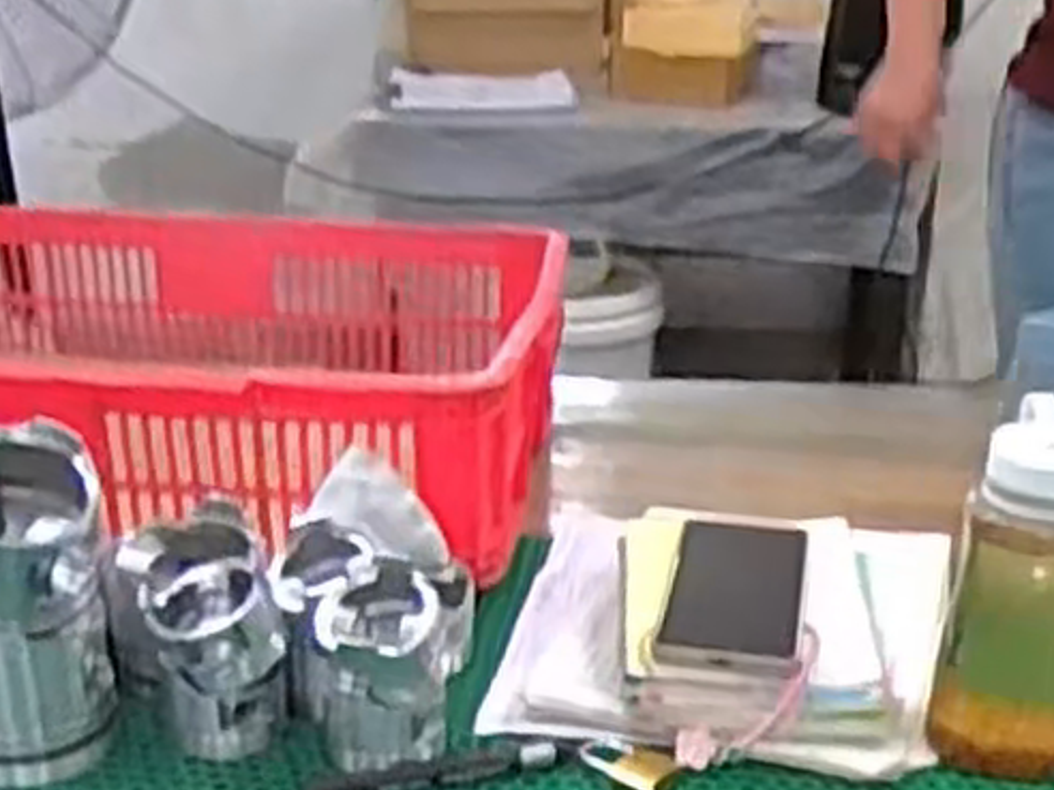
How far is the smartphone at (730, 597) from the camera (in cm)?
84.5
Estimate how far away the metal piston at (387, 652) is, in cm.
78.0
